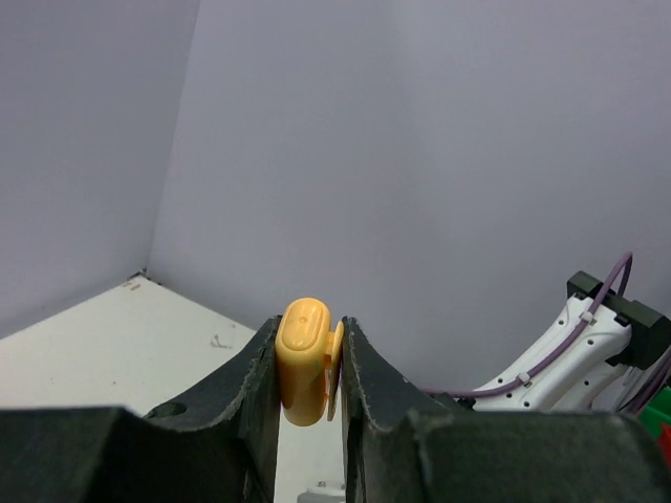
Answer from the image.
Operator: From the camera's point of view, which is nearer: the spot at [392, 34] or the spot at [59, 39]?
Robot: the spot at [59, 39]
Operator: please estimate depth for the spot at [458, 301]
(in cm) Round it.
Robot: 81 centimetres
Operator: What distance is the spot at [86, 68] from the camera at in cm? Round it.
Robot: 60 centimetres
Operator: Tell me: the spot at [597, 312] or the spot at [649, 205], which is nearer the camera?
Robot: the spot at [597, 312]
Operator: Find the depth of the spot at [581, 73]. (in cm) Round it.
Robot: 66 centimetres
